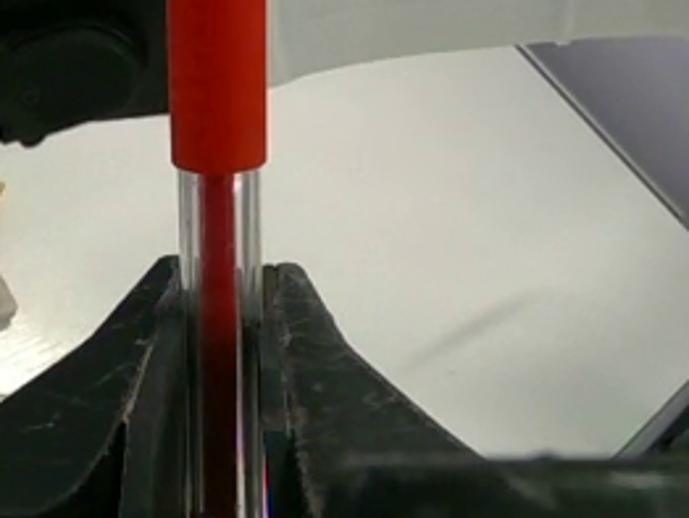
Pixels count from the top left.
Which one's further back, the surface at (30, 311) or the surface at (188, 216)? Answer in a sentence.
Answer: Measured from the camera, the farther of the surface at (30, 311) and the surface at (188, 216) is the surface at (30, 311).
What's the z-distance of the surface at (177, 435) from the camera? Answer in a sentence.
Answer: Looking through the camera, the surface at (177, 435) is about 111 millimeters away.
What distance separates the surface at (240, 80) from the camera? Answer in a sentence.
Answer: Looking through the camera, the surface at (240, 80) is about 102 millimeters away.
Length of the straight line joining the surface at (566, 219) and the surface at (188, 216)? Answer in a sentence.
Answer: A straight line from the surface at (566, 219) to the surface at (188, 216) would be 680 millimeters long.
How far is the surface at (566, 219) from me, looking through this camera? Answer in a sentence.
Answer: The surface at (566, 219) sits 765 millimeters from the camera.
